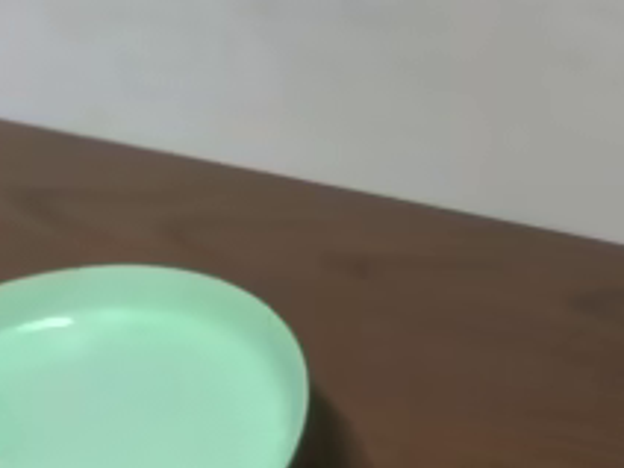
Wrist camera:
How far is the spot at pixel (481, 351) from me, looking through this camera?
46.8 cm
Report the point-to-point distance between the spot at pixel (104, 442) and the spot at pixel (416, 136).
32.5 cm
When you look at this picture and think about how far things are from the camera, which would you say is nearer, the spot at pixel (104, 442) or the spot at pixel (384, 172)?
the spot at pixel (104, 442)
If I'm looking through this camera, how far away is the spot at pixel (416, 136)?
60.6 cm
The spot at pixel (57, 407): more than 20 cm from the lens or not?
yes
